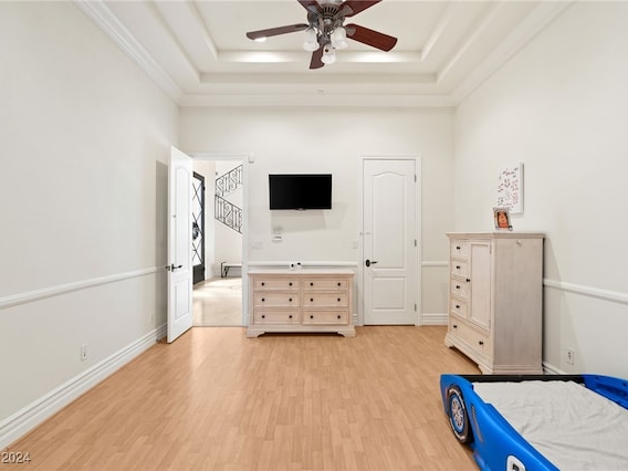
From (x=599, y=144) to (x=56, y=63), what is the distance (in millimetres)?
4104

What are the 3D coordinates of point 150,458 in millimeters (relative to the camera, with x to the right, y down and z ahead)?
(-965, 1322, 1850)

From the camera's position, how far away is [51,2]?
232 cm

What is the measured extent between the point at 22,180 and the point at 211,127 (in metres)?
2.79

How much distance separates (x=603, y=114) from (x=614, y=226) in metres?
0.82

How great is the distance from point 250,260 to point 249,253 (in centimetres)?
10

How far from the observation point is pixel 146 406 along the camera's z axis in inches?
95.6

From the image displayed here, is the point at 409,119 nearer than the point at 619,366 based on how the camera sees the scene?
No

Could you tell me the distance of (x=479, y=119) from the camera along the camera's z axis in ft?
12.6

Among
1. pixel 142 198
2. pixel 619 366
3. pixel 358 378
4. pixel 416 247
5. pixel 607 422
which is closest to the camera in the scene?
pixel 607 422

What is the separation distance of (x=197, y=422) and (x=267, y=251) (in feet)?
8.47

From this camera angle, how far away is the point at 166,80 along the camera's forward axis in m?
3.92

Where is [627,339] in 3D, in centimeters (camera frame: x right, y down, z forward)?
(211, 70, 202)

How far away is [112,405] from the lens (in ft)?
8.05

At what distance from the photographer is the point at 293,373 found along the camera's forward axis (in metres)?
2.99

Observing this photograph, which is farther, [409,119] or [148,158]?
[409,119]

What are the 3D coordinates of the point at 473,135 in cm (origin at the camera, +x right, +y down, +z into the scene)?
(210, -131, 398)

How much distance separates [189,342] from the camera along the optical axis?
387 centimetres

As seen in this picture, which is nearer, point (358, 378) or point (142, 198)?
point (358, 378)

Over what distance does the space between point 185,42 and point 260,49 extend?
86cm

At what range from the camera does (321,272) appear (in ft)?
13.4

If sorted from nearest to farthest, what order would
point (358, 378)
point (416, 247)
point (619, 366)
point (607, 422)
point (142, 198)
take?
point (607, 422)
point (619, 366)
point (358, 378)
point (142, 198)
point (416, 247)

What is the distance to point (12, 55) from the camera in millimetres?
2035
